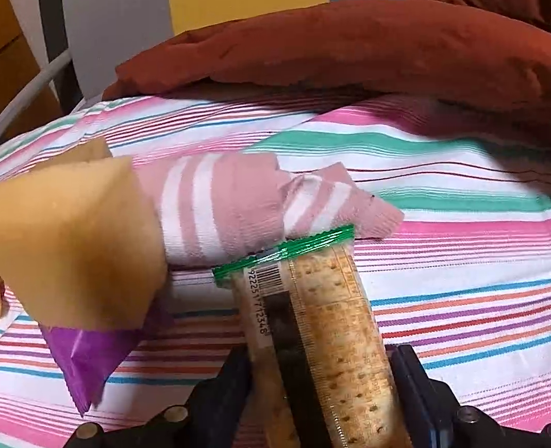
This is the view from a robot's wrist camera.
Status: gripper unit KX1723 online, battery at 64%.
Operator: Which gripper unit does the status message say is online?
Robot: The gripper unit online is KX1723.
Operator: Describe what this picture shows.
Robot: Dark gripper fingers are around a clear, green-edged pack, with a pink striped fabric item, a tan block-like object, something purple and a reddish-brown item nearby on a striped cloth.
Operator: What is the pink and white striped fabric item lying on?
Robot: It is lying on a cloth with colourful stripes.
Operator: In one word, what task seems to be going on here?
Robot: Grasping
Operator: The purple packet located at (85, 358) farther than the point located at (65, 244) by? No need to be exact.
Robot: 3 cm
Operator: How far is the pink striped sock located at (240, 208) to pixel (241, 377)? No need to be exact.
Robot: 6 cm
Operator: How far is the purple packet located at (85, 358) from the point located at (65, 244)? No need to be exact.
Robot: 6 cm
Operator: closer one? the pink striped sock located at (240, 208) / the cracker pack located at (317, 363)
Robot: The cracker pack
